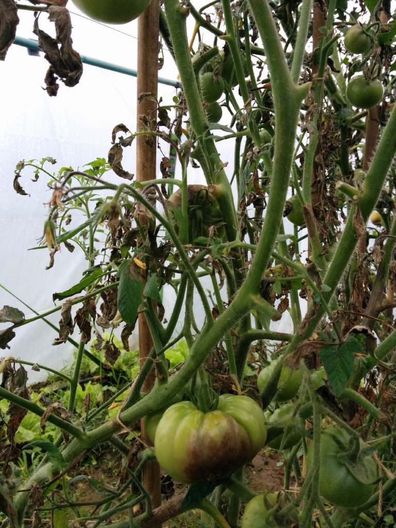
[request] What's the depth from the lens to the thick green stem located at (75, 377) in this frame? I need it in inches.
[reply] Around 29.5 inches.
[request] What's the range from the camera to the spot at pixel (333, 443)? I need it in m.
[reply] Looks like 0.661 meters.
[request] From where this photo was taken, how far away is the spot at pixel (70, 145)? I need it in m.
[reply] The depth is 1.878 meters.
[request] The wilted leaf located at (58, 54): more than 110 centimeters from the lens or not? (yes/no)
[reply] no
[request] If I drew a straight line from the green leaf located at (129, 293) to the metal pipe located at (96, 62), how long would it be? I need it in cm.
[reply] 135.4 centimeters or so.
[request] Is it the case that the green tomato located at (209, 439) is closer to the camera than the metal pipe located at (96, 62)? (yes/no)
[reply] yes
